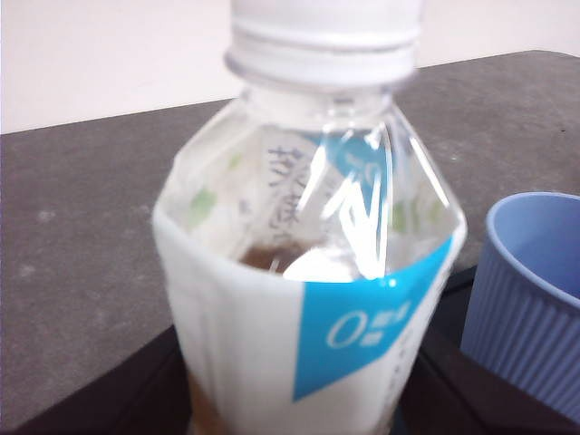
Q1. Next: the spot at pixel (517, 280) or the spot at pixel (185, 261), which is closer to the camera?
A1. Closer: the spot at pixel (185, 261)

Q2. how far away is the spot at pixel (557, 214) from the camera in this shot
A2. Maybe 20.1 cm.

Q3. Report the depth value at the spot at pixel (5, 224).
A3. Somewhere near 36.4 cm.

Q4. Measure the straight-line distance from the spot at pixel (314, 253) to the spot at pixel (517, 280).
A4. approx 8.0 cm

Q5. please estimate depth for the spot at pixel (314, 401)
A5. Roughly 7.6 cm from the viewpoint.

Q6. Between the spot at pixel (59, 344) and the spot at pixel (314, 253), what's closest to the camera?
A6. The spot at pixel (314, 253) is closer to the camera.

